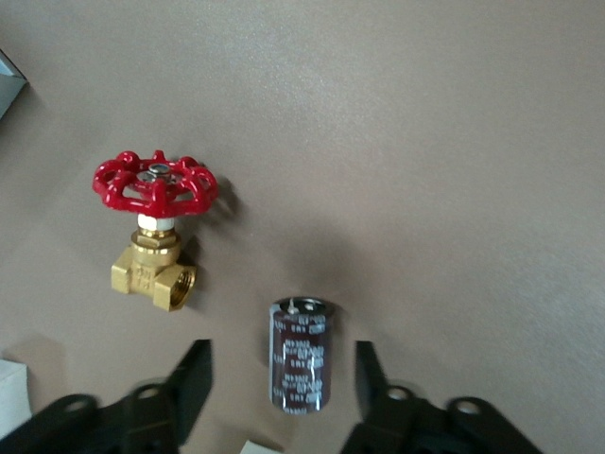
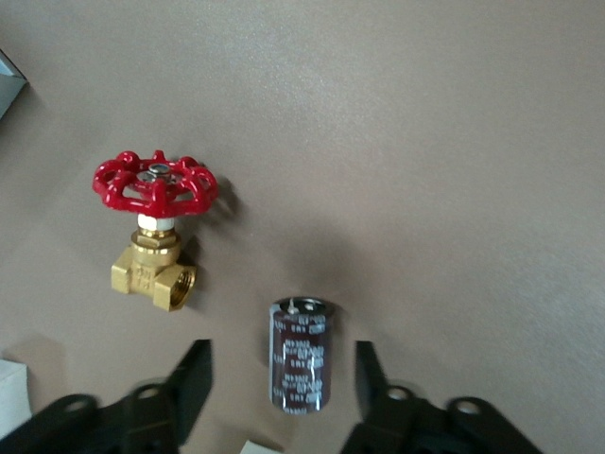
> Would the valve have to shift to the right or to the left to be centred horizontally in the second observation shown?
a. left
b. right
b
